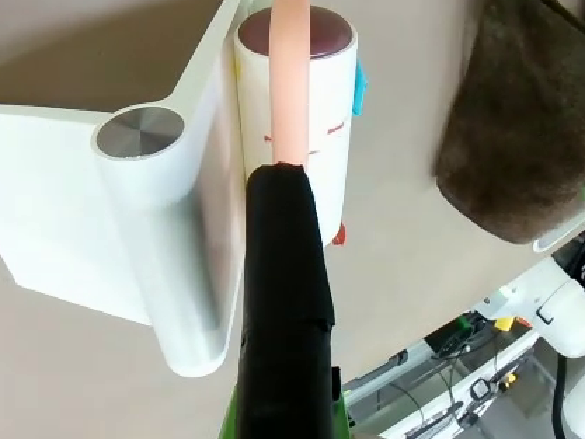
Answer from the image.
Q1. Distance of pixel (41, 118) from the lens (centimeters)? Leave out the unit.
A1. 13.6

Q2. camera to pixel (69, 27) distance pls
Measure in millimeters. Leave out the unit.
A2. 166

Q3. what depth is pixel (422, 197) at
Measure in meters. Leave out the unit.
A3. 0.372

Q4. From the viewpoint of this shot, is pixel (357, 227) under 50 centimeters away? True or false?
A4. true

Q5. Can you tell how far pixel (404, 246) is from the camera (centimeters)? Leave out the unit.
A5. 40.4

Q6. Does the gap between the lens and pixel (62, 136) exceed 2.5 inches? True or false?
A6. true

